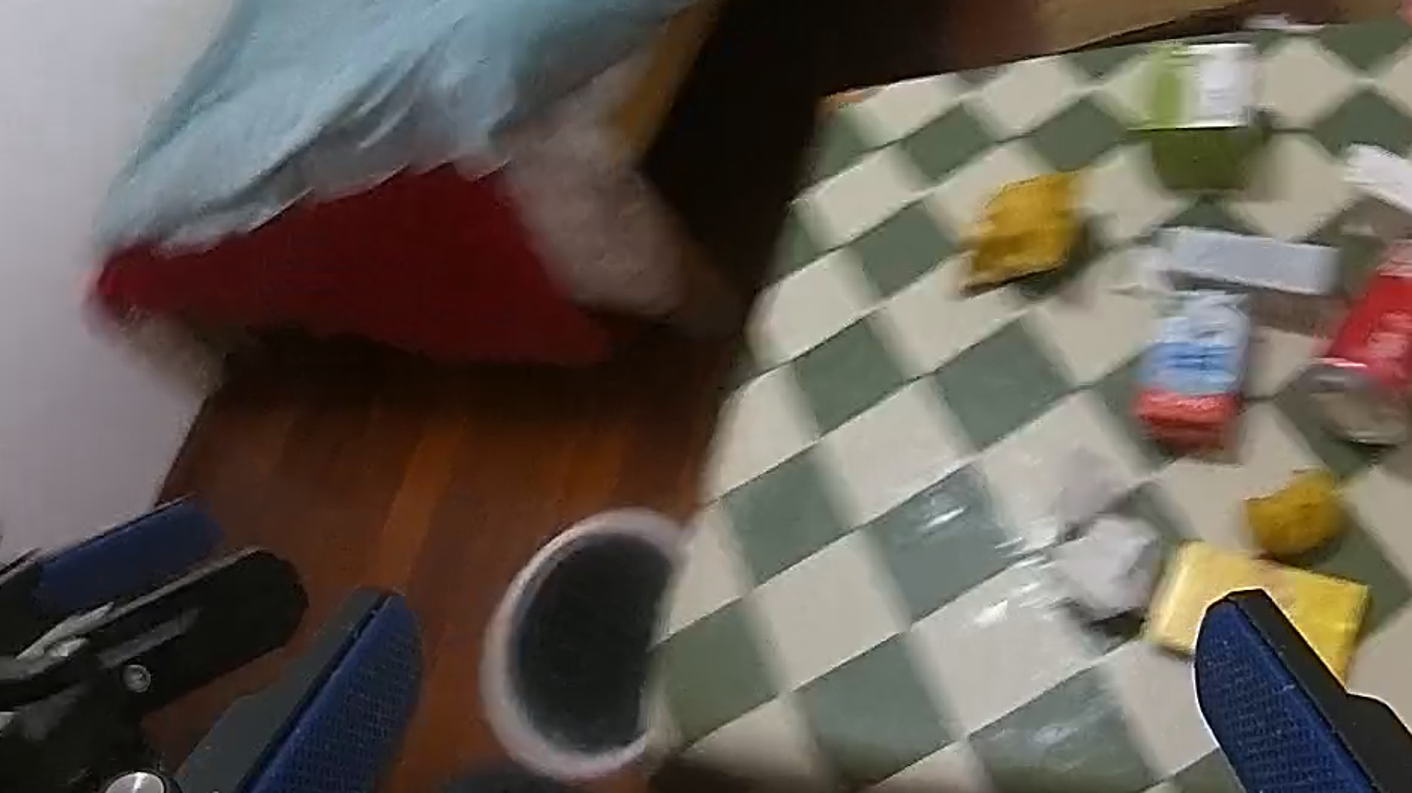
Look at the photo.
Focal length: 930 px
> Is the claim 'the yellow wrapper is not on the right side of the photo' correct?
no
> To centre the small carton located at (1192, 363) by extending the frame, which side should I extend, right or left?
right
